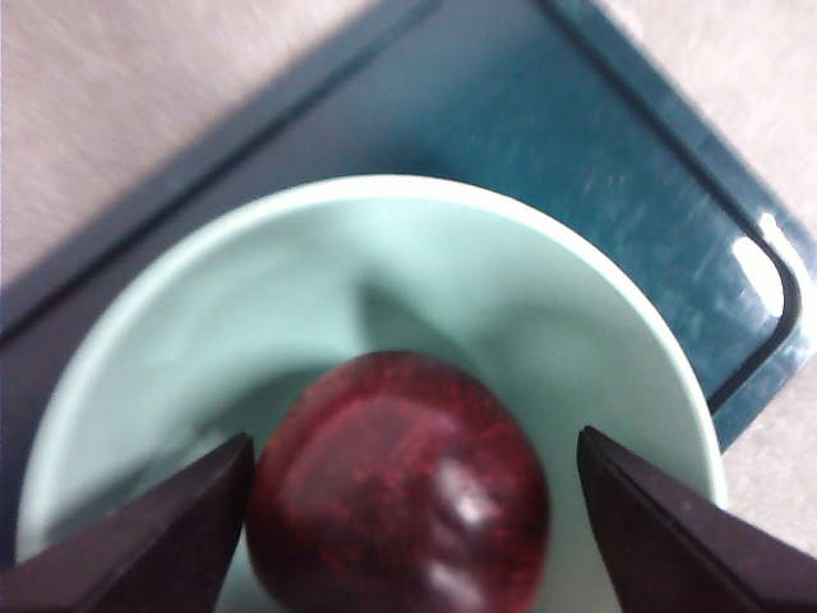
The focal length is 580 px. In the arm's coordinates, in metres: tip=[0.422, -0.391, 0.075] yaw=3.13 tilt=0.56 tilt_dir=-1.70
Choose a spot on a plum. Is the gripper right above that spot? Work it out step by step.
Plum: pixel (398, 488)
Going straight down, the gripper lands at: (422, 446)
Offset right in the picture: about -0.006 m
Offset up in the picture: about -0.005 m
Picture right, in the arm's axes = (cos(yaw), sin(yaw)) = (cos(3.13), sin(3.13)) = (-1.000, 0.012)
Picture up, in the arm's axes = (-sin(yaw), cos(yaw)) = (-0.012, -1.000)
Move = offset right * picture right + offset up * picture up = -0.006 * (-1.000, 0.012) + (-0.005) * (-0.012, -1.000) = (0.006, 0.005) m
Target = tip + move = (0.422, -0.391) + (0.006, 0.005) = (0.428, -0.386) m
Distance to move = sqrt(0.006^2 + 0.005^2) = 0.008 m
Lined up (within 0.02 m)? 0.008 < 0.02, so yes
